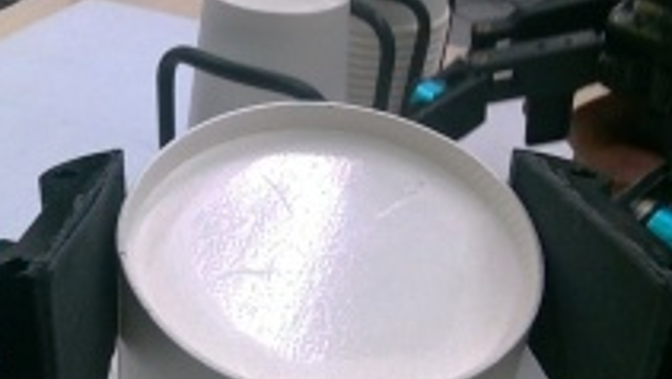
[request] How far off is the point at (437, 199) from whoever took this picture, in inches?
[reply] 4.0 inches
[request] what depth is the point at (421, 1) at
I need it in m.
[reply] 0.313 metres
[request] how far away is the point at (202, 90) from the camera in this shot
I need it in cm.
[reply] 25.2 centimetres
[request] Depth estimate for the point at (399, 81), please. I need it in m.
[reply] 0.323 metres
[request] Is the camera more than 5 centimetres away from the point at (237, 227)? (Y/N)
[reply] Y
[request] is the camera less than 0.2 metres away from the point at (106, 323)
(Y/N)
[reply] Y
